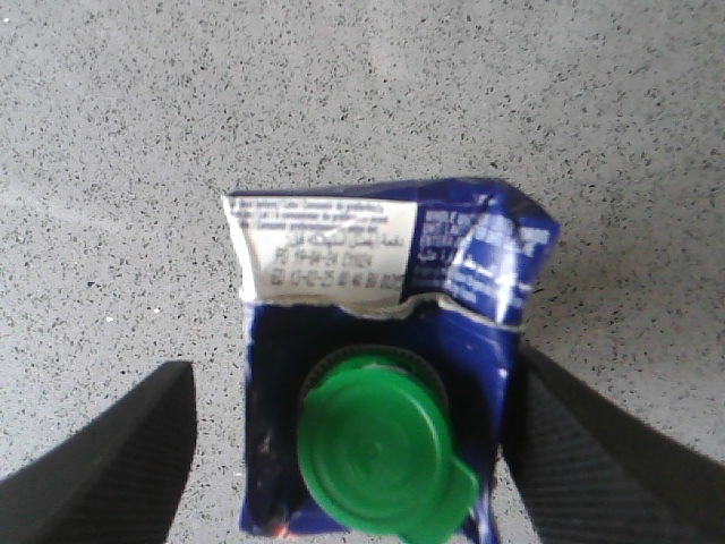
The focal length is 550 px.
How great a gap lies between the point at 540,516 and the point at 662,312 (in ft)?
0.768

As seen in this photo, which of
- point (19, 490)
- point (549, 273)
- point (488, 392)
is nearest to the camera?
point (19, 490)

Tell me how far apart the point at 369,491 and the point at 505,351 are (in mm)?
37

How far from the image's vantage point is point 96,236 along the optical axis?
1.074 feet

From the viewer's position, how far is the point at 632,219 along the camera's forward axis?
30.0 cm

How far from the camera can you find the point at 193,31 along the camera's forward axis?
0.337 metres

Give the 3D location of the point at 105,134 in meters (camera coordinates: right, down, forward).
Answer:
(-0.154, -0.067, 0.334)

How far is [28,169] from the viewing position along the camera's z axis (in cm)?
33.6

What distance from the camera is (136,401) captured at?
0.301ft

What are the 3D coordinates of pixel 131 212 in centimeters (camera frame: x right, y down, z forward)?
(-13.5, -2.0, 32.7)

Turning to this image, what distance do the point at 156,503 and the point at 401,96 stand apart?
10.55 inches

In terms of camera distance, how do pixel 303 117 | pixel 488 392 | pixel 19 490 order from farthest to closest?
pixel 303 117 > pixel 488 392 > pixel 19 490

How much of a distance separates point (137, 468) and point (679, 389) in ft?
0.936

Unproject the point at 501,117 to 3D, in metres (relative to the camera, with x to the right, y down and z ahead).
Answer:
(0.078, -0.073, 0.314)

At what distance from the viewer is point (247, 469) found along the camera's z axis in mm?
116

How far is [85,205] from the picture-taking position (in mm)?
330

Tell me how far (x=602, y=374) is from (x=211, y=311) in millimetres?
214

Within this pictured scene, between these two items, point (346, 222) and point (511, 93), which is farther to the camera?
point (511, 93)

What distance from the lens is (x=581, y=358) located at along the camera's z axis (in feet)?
0.963

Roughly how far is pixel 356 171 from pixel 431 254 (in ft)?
0.683

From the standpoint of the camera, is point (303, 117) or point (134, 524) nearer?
point (134, 524)

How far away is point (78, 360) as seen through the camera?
12.60 inches

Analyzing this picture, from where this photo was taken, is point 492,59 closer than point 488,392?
No
